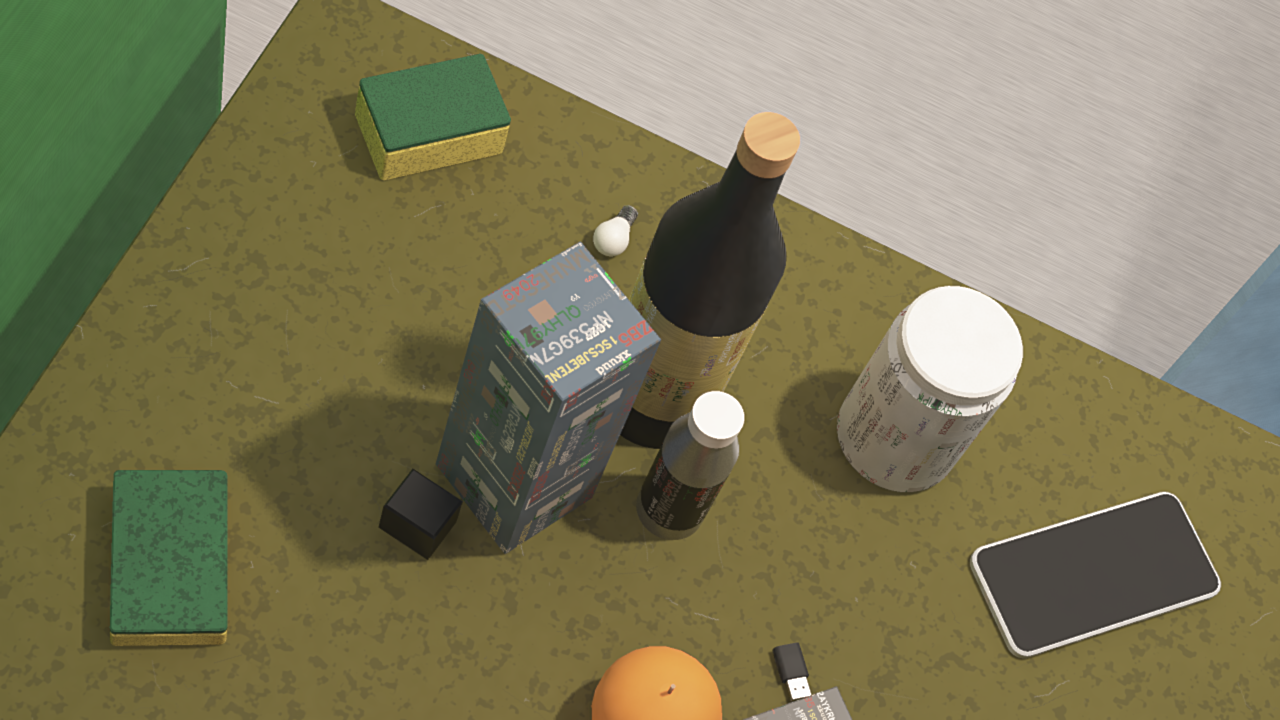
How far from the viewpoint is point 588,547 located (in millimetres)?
1337

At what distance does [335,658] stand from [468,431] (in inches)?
6.04

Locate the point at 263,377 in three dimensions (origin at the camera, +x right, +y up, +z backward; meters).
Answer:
(-0.232, -0.011, -1.347)

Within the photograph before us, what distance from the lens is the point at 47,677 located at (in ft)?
4.05

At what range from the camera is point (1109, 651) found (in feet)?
4.51

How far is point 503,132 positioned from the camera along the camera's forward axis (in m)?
1.43

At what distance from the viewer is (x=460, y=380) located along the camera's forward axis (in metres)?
1.24

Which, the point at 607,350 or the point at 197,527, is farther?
the point at 197,527

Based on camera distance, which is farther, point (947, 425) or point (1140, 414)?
point (1140, 414)

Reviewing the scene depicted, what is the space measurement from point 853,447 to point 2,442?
1.706 feet

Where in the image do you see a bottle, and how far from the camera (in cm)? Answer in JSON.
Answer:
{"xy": [691, 467], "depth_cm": 126.6}

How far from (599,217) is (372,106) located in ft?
0.55

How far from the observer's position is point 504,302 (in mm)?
1162

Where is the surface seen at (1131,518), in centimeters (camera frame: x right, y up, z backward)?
(31.8, -10.3, -141.3)

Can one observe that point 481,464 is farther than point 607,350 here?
Yes

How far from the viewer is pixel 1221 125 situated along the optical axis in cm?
269.2

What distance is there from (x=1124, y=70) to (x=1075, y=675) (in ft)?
4.88

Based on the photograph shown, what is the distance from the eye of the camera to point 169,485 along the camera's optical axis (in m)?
1.27
